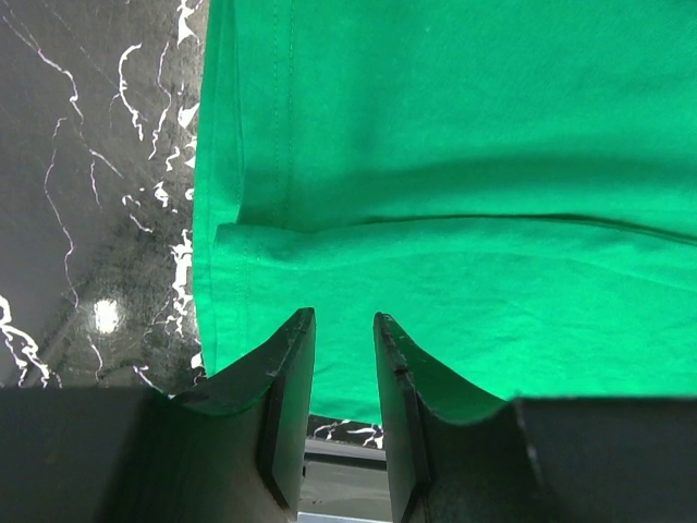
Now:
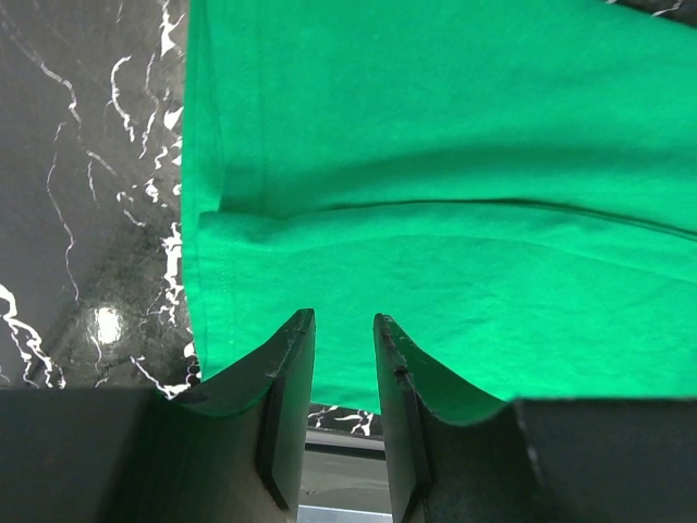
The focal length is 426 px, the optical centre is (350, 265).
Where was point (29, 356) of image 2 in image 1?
[25, 363]
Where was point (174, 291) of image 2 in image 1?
[183, 301]
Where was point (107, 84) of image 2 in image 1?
[113, 75]
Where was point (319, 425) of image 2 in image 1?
[330, 437]
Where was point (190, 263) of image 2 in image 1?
[201, 272]
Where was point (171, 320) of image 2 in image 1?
[178, 331]
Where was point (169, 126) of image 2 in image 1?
[183, 124]
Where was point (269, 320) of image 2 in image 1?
hidden
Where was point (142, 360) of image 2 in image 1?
[145, 369]
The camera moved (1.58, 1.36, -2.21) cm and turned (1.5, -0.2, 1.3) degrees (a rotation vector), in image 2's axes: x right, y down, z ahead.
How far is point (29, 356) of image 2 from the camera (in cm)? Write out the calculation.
In image 1: (25, 363)
Lens distortion: small
With the camera's turn undone = (25, 363) rotated by (-1.5, 0.2, -1.3) degrees = (28, 382)
Parallax in y = 382 − 356 = 26 px
Pixels from centre = 382 − 265 = 117 px
Depth = (focal length × move down − pixels from centre × move ahead) / parallax = (426 × 1.36 − 117 × (-2.21)) / 26 = (579.36 − (-258.57)) / 26 = 837.93 / 26 = 32.2 cm
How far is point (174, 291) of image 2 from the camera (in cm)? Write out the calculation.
In image 1: (183, 301)
Lens distortion: small
With the camera's turn undone = (183, 301) rotated by (-1.5, 0.2, -1.3) degrees = (185, 316)
Parallax in y = 316 − 291 = 25 px
Pixels from centre = 316 − 265 = 51 px
Depth = (focal length × move down − pixels from centre × move ahead) / parallax = (426 × 1.36 − 51 × (-2.21)) / 25 = (579.36 − (-112.71)) / 25 = 692.07 / 25 = 27.7 cm
